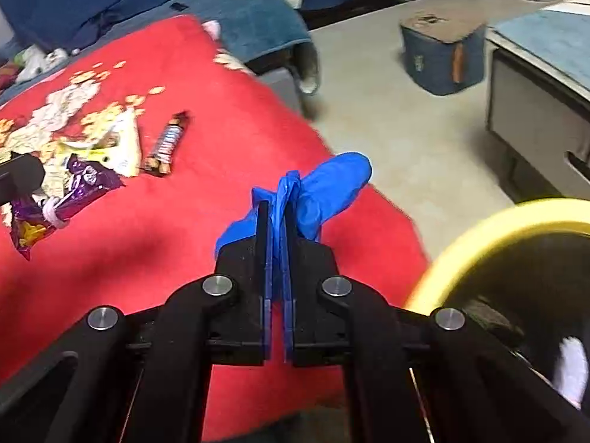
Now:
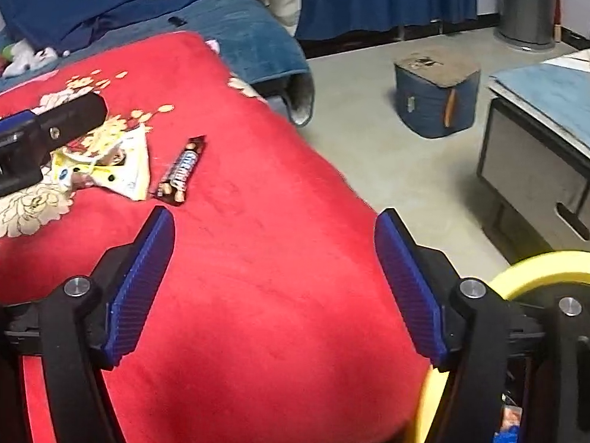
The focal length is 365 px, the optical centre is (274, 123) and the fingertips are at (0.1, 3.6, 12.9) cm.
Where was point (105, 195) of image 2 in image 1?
[101, 175]
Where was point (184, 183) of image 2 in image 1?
[169, 156]
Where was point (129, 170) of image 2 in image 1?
[122, 150]
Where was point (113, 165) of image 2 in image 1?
[108, 147]
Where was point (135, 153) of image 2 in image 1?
[126, 134]
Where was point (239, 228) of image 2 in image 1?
[217, 193]
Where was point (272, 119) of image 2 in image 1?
[254, 89]
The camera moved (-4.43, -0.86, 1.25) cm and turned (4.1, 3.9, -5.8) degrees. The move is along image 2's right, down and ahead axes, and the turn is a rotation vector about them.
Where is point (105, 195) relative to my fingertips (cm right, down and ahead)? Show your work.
In image 1: (101, 175)
Lens distortion: noticeable, but triangulation still works here
With the camera's turn undone = (101, 175) rotated by (-4.1, -3.9, 5.8) degrees = (61, 184)
Parallax in x = 61 - 105 = -44 px
Pixels from centre = 61 - 274 = -213 px
Depth = (focal length * move right - pixels from centre * move ahead) / parallax = (365 * (-4.43) - (-213) * 1.25) / (-44) = (-1616.95 - (-266.25)) / (-44) = -1350.7 / (-44) = 30.7 cm
Right of the camera: about -15.7 cm
Down from the camera: about 6.7 cm
From the fingertips = (right, down, depth) - fingertips = (-15.7, 6.7, 30.7) - (0.1, 3.6, 12.9) = (-15.8, 3.1, 17.8) cm
Between the fingers? no
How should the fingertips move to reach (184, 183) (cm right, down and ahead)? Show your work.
In image 1: (169, 156)
Lens distortion: small
With the camera's turn undone = (169, 156) rotated by (-4.1, -3.9, 5.8) degrees = (136, 171)
Parallax in x = 136 - 184 = -48 px
Pixels from centre = 136 - 274 = -138 px
Depth = (focal length * move right - pixels from centre * move ahead) / parallax = (365 * (-4.43) - (-138) * 1.25) / (-48) = (-1616.95 - (-172.5)) / (-48) = -1444.45 / (-48) = 30.1 cm
Right of the camera: about -7.7 cm
Down from the camera: about 5.2 cm
From the fingertips = (right, down, depth) - fingertips = (-7.7, 5.2, 30.1) - (0.1, 3.6, 12.9) = (-7.8, 1.6, 17.2) cm
Between the fingers? no
